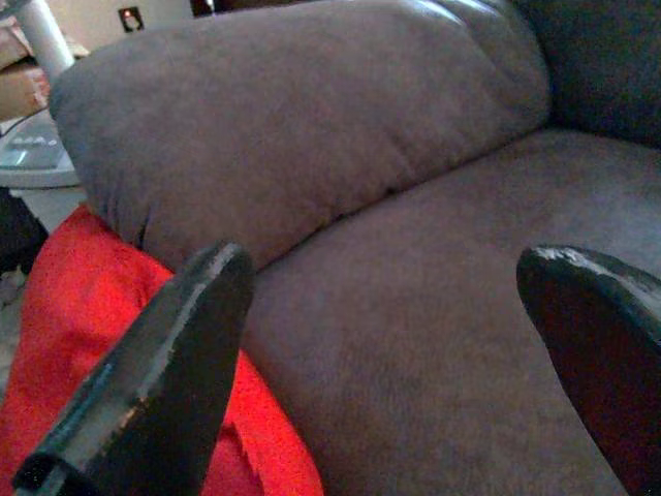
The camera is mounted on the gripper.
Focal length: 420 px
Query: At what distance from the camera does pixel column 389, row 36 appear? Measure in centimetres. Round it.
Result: It's roughly 42cm from the lens.
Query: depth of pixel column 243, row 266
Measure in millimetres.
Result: Looks like 98mm.
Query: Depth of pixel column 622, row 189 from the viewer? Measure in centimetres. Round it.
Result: It's 38cm away.
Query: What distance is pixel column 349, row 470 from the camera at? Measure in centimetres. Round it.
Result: Estimated at 23cm.
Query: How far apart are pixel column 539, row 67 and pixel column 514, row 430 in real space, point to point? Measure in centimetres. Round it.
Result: That's roughly 45cm.
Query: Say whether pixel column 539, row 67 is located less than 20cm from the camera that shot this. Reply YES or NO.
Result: NO
